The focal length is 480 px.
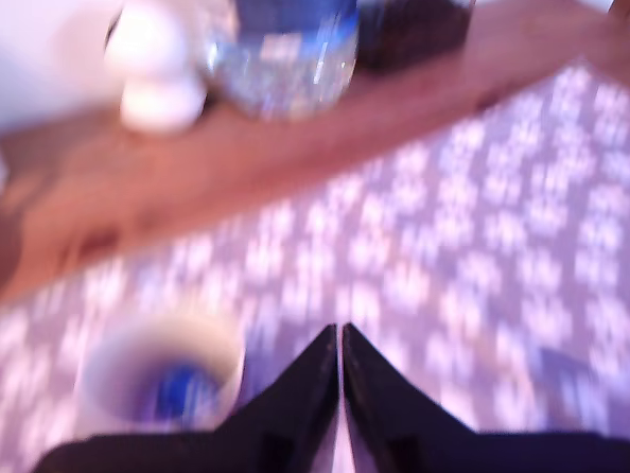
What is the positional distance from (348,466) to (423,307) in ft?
0.392

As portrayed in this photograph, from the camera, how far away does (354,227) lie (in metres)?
0.396

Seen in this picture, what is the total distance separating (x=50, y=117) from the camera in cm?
52.3

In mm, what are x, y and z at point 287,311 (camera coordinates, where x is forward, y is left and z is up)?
(345, 19, -53)

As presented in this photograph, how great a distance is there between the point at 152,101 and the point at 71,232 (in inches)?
5.86

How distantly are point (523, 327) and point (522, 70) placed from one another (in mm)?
346

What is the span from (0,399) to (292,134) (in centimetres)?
32.6

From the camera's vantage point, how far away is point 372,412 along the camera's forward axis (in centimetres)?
8.6

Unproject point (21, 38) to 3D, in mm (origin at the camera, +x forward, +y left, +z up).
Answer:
(454, 277, 187)

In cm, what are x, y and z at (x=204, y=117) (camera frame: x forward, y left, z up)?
(51.3, 11.8, 12.8)

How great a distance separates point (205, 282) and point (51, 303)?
112 millimetres

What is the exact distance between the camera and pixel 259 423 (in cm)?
8.2

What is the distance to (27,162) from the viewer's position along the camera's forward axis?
1.553 ft

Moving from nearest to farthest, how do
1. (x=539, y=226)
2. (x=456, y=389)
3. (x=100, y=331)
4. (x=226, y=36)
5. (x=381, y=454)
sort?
(x=381, y=454) → (x=456, y=389) → (x=100, y=331) → (x=539, y=226) → (x=226, y=36)

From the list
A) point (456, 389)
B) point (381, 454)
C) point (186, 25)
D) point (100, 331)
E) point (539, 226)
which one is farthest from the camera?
point (186, 25)

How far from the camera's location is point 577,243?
1.237 feet

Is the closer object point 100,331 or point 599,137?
point 100,331

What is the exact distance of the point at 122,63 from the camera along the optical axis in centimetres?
42.9

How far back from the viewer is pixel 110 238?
40.2 cm

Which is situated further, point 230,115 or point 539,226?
point 230,115

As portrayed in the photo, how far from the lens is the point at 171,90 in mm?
465

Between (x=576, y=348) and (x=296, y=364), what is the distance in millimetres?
278

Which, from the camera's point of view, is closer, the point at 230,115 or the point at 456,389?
the point at 456,389
